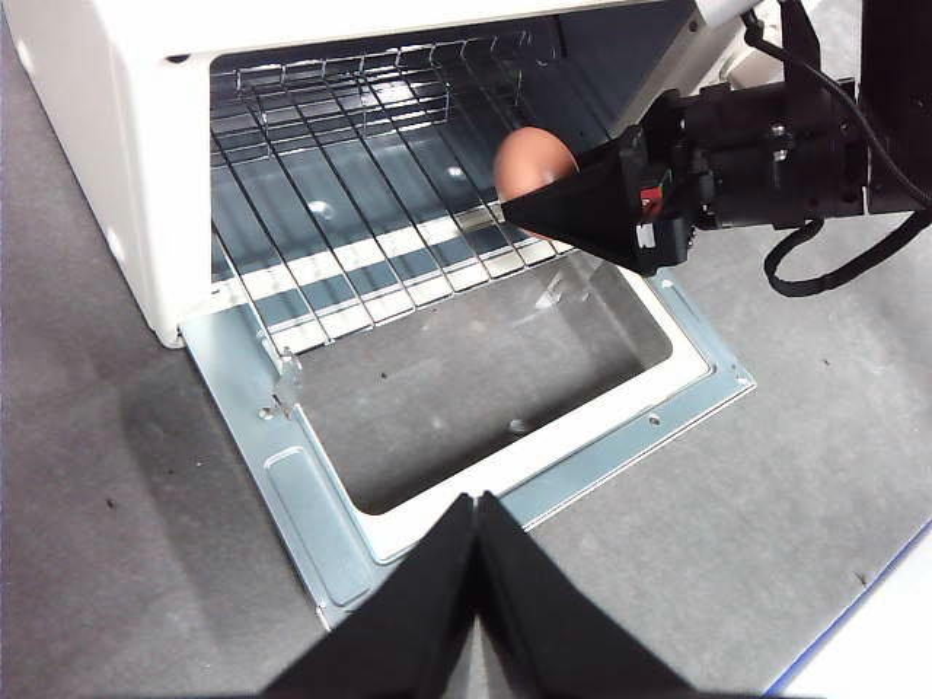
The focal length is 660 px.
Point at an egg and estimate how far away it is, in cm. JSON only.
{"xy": [529, 158], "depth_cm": 35.2}
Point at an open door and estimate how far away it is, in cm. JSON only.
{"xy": [334, 552], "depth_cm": 30.8}
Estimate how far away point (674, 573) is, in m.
0.382
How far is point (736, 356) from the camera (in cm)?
48.0
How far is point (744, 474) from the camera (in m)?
0.433
